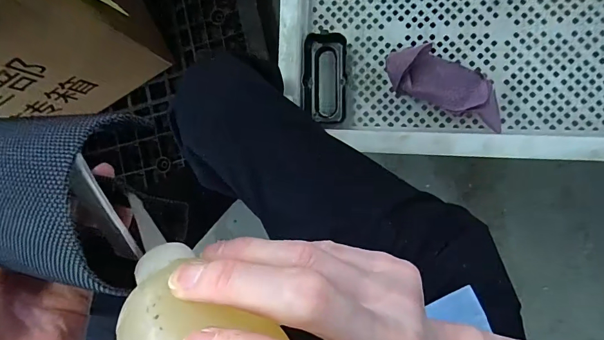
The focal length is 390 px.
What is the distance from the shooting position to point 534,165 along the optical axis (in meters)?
0.880

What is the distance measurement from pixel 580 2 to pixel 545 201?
0.572 m

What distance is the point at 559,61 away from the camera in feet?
1.459

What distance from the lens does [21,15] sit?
57.0 centimetres

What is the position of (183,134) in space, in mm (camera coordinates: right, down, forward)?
(-117, -34, 387)

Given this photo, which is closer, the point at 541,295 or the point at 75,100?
the point at 75,100

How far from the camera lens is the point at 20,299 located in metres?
0.239

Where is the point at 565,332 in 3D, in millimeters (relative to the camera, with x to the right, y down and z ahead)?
(595, 367, 890)

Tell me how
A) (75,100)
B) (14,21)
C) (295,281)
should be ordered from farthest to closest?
(75,100)
(14,21)
(295,281)

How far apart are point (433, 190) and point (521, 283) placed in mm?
293

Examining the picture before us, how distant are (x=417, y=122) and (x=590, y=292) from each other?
72.3 cm

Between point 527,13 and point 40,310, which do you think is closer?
point 40,310

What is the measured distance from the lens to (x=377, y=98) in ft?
1.581

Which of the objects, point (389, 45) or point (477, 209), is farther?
point (477, 209)

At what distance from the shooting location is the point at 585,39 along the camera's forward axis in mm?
439

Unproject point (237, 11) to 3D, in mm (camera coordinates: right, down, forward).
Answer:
(-146, -356, 887)

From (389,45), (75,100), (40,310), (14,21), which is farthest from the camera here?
(75,100)

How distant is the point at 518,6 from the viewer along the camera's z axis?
449 millimetres

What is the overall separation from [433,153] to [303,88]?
16.8 centimetres

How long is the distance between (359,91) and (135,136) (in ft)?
2.079

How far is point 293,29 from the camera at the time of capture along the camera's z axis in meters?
0.462

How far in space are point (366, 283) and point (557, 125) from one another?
15.52 inches

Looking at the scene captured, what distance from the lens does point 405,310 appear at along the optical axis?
169mm
